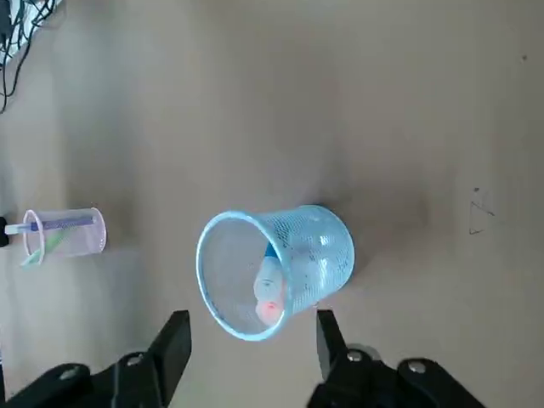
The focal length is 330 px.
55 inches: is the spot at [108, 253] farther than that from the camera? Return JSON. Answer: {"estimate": false}
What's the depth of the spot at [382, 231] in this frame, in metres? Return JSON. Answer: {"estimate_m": 0.260}
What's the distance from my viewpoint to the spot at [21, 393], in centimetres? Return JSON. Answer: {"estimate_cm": 9.1}
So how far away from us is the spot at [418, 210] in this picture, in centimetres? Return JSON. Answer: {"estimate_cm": 24.2}
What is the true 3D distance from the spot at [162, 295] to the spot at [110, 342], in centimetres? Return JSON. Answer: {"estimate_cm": 21.7}
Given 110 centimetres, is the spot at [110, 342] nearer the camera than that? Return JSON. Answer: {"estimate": true}
